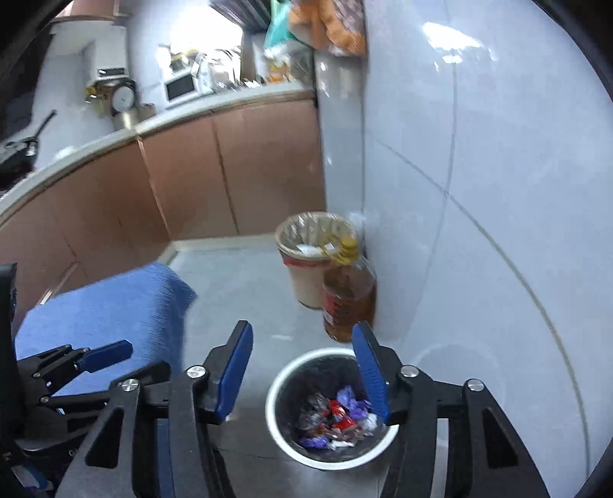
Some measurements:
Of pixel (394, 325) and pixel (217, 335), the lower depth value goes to pixel (394, 325).
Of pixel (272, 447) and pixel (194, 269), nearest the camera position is pixel (272, 447).
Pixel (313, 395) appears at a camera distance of 48.5 centimetres.
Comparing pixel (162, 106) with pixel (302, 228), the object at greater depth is pixel (162, 106).
